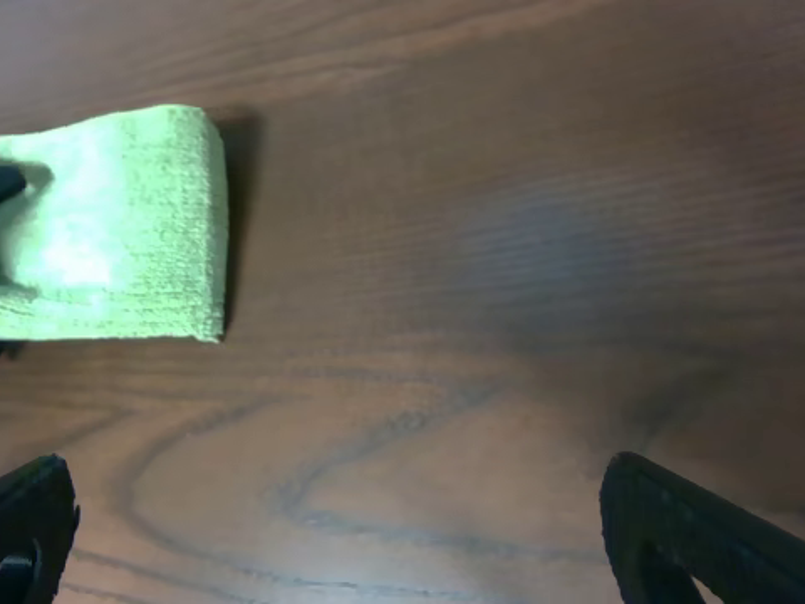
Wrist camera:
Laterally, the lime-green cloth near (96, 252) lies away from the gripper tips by 12.3 cm left.
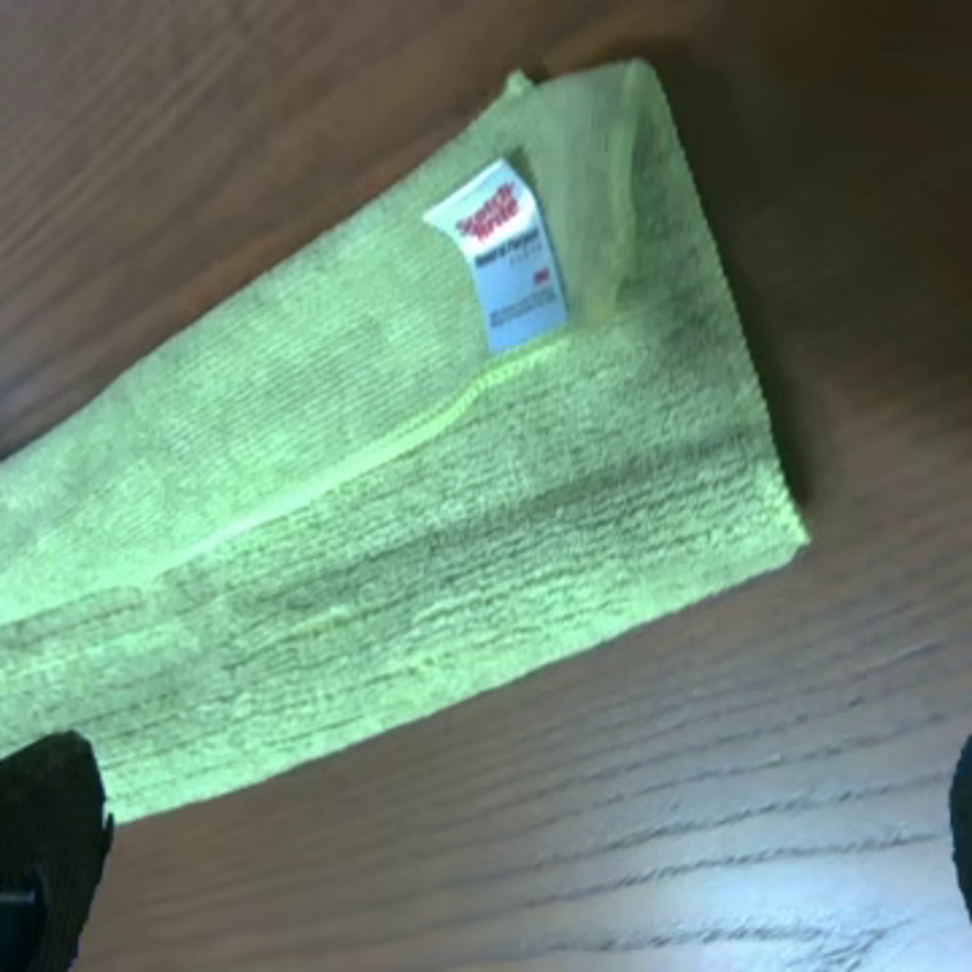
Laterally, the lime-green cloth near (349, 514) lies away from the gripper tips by 4.1 cm left.
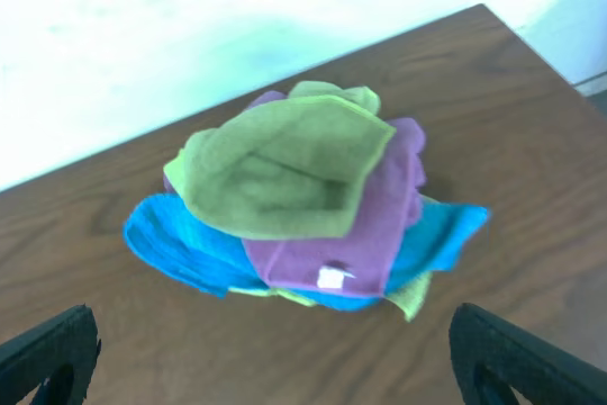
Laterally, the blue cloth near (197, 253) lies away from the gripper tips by 6.5 cm left.
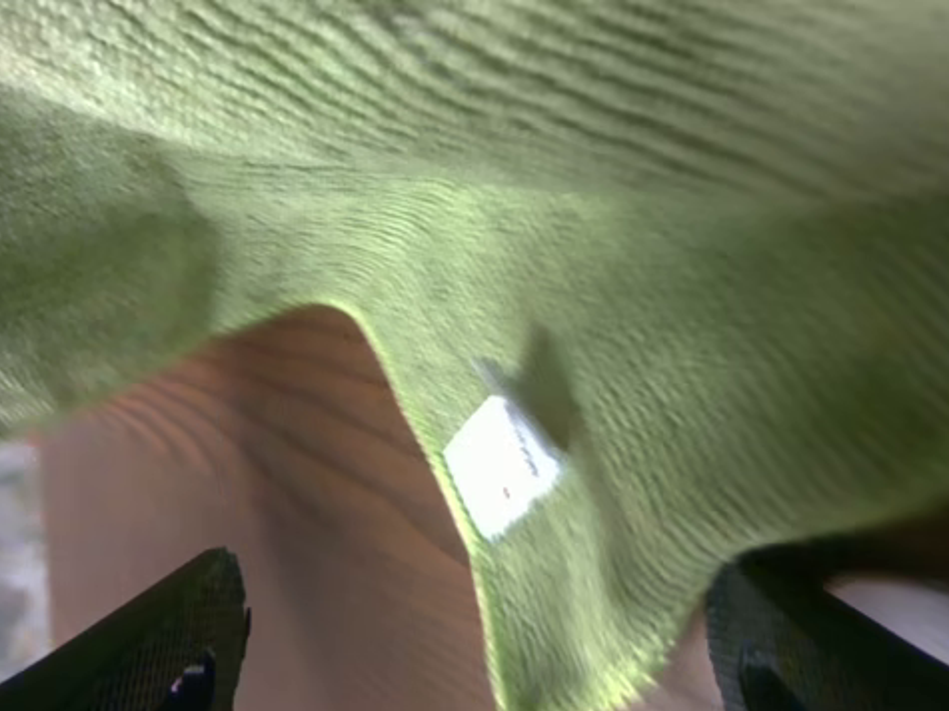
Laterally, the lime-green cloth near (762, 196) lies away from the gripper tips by 3.9 cm right.
